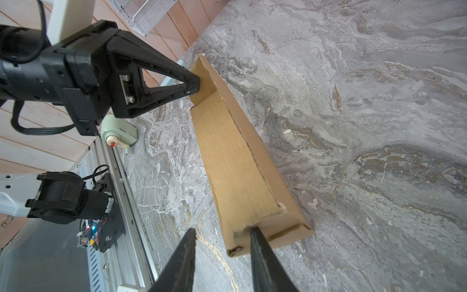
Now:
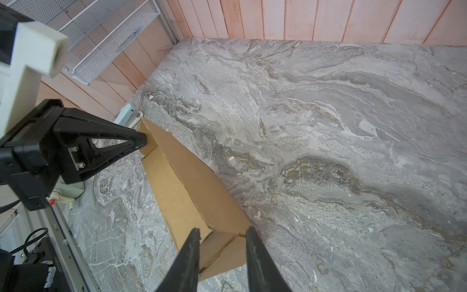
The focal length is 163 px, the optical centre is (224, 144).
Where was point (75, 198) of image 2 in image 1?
[130, 145]
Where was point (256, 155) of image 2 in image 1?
[322, 132]
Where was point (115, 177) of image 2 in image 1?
[163, 132]
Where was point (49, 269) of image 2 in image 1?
[109, 199]
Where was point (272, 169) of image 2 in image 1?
[342, 153]
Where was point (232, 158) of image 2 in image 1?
[288, 131]
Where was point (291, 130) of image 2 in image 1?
[382, 106]
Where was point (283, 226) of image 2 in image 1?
[347, 225]
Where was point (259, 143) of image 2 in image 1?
[328, 118]
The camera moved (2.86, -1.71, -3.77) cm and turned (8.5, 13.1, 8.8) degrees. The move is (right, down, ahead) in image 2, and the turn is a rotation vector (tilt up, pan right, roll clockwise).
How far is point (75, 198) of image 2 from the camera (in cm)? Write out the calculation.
In image 1: (130, 145)
Lens distortion: small
Corrected for the turn = (130, 145) rotated by (-8.5, -13.1, -8.8) degrees = (73, 193)
Parallax in y = 193 - 198 = -5 px, too small to triangulate
Depth: about 45.3 cm
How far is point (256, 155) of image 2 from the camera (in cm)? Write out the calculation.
In image 1: (322, 132)
Lens distortion: small
Corrected for the turn = (322, 132) rotated by (-8.5, -13.1, -8.8) degrees = (276, 146)
Parallax in x = 276 - 256 = 20 px
Pixels from centre = 276 - 224 = 52 px
Depth = (focal length * move right - pixels from centre * move ahead) / parallax = (163 * 2.86 - 52 * (-3.77)) / 20 = (466.18 - (-196.04)) / 20 = 662.22 / 20 = 33.1 cm
